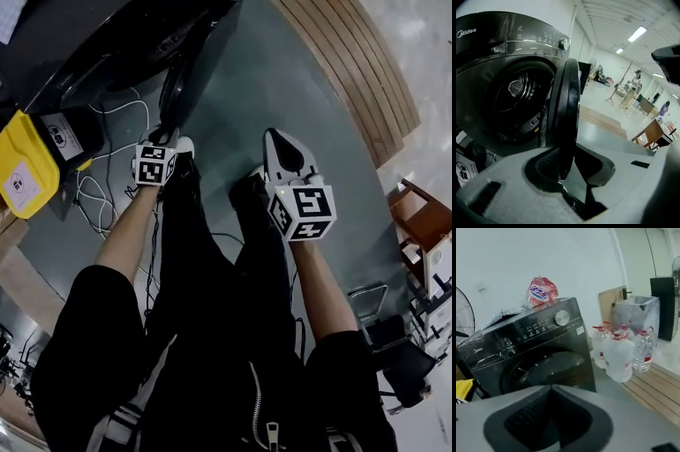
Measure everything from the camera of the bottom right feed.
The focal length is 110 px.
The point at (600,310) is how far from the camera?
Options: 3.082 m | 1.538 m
1.538 m

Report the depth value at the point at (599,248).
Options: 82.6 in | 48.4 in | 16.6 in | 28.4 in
48.4 in

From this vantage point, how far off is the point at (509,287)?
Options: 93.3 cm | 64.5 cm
93.3 cm

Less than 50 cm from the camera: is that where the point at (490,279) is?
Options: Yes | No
No

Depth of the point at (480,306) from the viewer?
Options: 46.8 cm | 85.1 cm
85.1 cm

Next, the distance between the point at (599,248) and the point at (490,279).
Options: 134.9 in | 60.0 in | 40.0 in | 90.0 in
60.0 in

